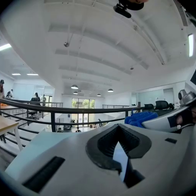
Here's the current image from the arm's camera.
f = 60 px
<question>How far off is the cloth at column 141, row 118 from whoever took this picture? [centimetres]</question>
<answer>11.5 cm</answer>
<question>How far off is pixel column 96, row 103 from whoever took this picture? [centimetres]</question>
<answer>722.0 cm</answer>
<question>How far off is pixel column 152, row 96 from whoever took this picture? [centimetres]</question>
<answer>366.4 cm</answer>
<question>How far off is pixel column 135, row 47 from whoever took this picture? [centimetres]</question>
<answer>176.5 cm</answer>
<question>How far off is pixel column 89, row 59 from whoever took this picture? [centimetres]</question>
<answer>304.5 cm</answer>
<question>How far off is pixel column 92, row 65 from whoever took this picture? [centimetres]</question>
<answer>374.7 cm</answer>
